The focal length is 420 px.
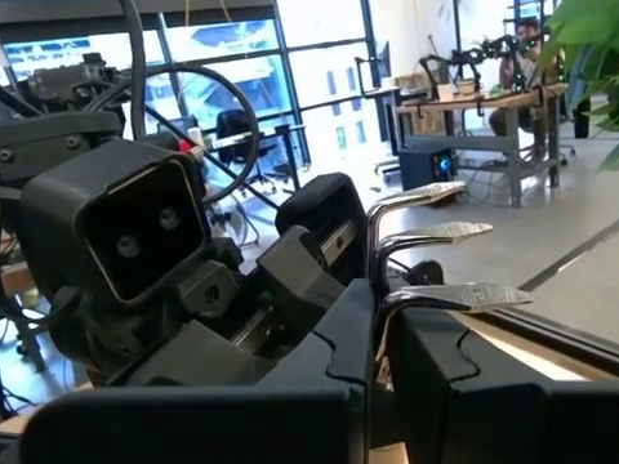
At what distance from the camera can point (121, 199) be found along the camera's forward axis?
0.146m

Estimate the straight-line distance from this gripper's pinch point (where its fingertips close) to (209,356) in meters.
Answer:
0.062

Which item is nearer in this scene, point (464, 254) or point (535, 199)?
point (464, 254)

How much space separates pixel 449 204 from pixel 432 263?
318.5 centimetres

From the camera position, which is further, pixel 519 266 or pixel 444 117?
pixel 444 117

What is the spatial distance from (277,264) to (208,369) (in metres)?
0.045

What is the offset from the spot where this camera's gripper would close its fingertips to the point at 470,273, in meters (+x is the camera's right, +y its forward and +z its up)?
(0.962, 2.376, -0.238)

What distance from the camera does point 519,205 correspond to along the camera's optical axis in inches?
130.47

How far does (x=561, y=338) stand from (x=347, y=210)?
42.3 cm

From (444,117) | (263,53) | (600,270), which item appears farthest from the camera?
(263,53)

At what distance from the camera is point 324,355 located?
6.7 cm

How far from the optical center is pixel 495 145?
3.316 meters

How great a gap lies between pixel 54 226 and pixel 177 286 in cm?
4.4

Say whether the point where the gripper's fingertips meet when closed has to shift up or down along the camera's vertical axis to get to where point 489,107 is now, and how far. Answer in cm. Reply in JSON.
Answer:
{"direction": "up", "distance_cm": 99.8}

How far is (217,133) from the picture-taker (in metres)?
4.978

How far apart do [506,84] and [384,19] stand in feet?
6.884

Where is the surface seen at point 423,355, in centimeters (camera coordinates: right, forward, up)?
(2.0, 7.0, -2.1)

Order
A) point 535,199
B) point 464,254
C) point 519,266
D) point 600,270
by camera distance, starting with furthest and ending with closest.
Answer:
point 535,199
point 464,254
point 519,266
point 600,270

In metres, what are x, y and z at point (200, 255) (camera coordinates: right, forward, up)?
(-0.043, 0.174, -0.010)

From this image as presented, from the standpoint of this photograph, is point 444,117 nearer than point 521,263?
No

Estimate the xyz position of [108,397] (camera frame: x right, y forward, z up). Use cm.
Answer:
(-1.6, 3.5, -1.3)

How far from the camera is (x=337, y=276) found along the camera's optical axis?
0.214 m

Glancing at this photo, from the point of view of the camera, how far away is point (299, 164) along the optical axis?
5.145m

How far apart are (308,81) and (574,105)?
16.730ft

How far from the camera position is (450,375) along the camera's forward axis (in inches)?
2.39

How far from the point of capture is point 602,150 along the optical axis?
4.128 meters

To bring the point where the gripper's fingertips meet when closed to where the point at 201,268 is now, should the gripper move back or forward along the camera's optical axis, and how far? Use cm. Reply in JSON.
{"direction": "forward", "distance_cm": 6.2}
